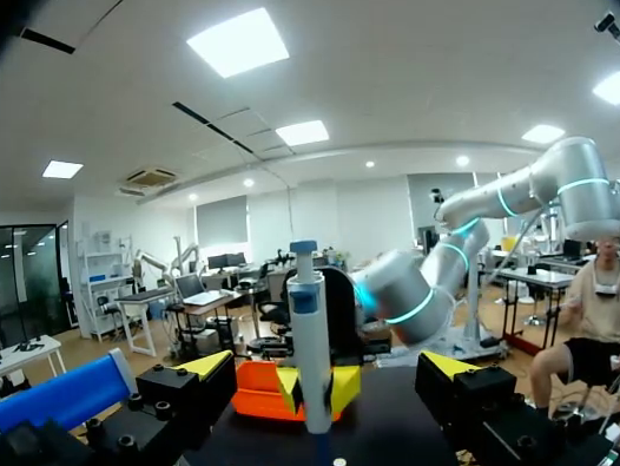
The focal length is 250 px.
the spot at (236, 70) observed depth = 1.62 m
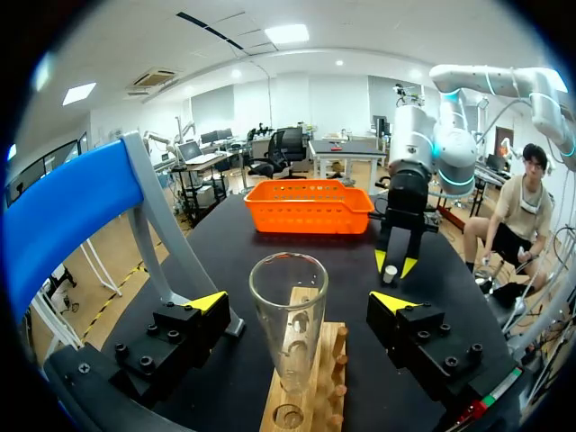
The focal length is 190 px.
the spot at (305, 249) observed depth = 0.40 m
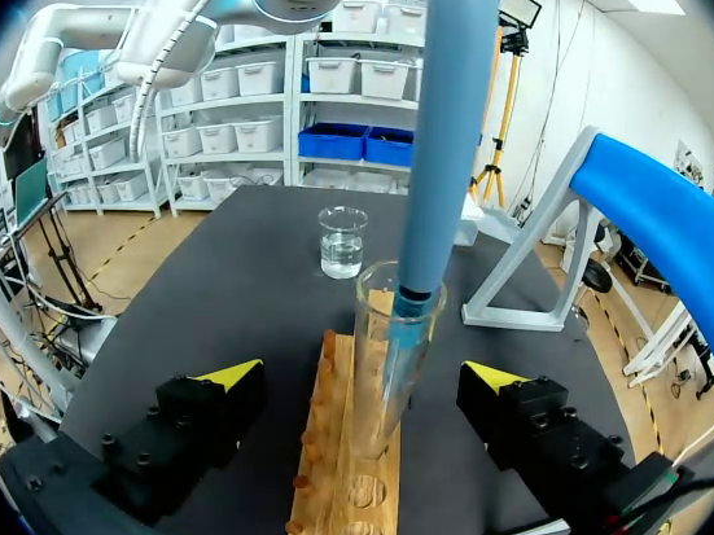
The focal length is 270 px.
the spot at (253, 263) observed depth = 0.40 m
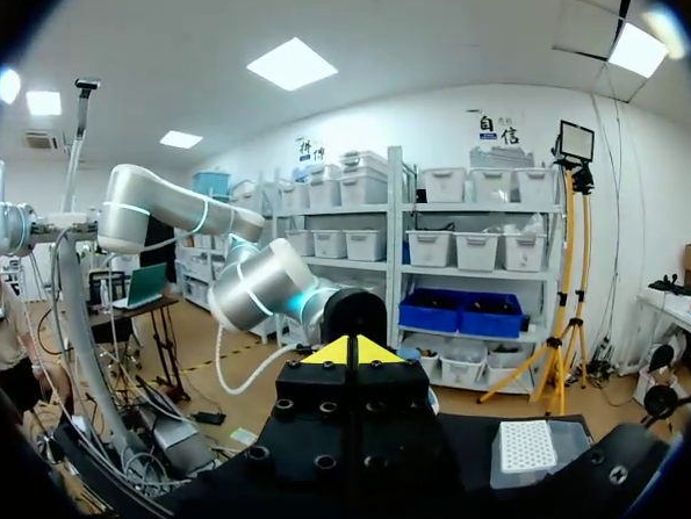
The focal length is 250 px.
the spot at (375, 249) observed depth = 1.80 m
